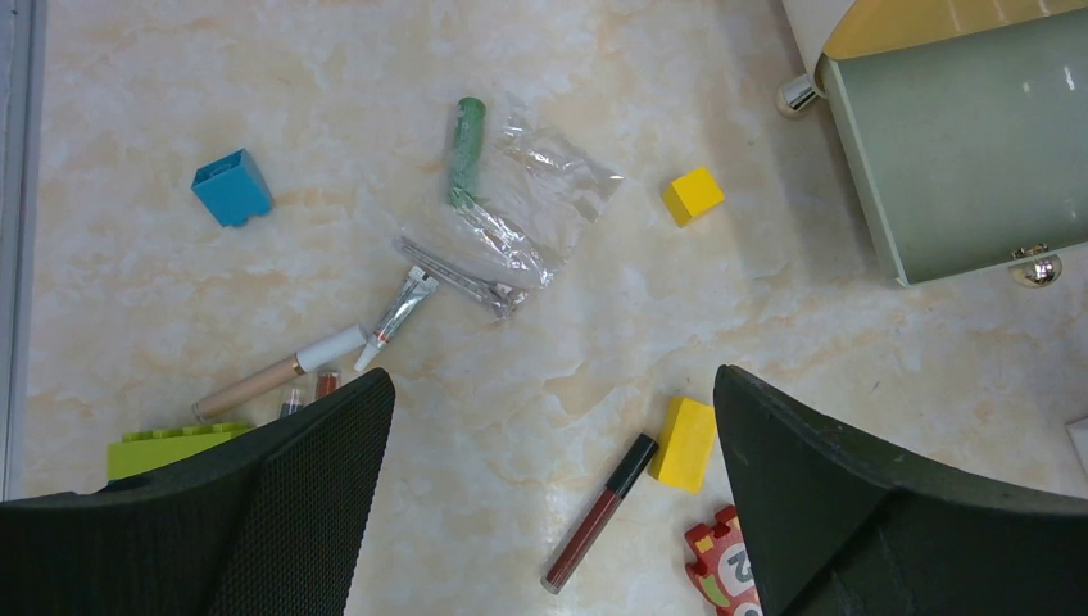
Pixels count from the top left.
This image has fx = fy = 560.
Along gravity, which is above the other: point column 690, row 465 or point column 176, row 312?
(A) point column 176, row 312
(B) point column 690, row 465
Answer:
(B)
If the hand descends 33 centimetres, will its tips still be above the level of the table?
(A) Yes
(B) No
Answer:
(B)
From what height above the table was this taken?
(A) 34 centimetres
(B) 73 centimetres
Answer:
(A)
